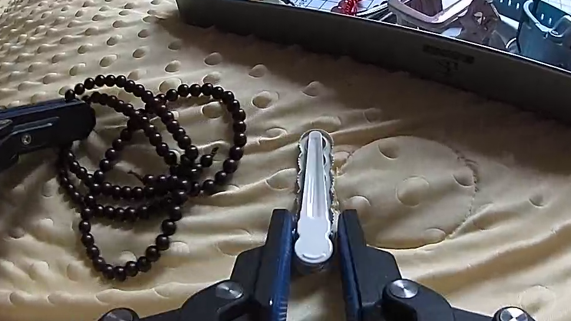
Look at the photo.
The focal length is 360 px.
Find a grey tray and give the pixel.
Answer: (437, 63)
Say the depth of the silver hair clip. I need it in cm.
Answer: 12.4 centimeters
